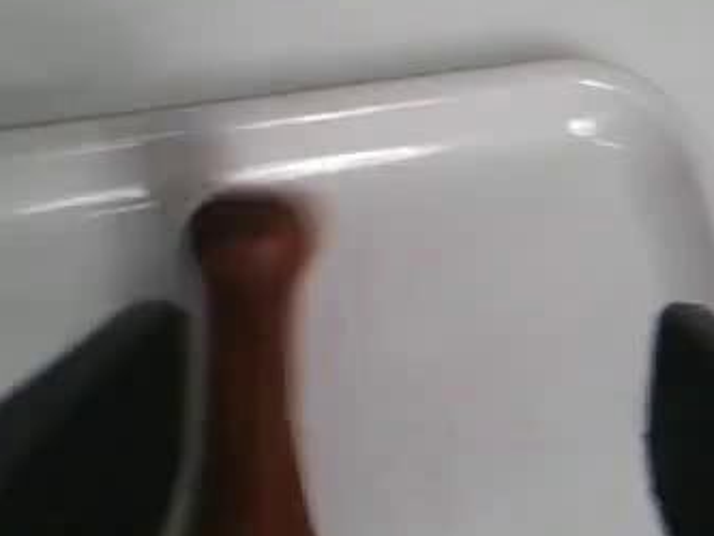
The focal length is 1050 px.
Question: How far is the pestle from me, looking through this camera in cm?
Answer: 21.3

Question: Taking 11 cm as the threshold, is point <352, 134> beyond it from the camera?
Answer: Yes

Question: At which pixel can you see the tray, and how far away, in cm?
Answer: <472, 110>, 24.7 cm

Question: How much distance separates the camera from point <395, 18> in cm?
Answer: 25.1

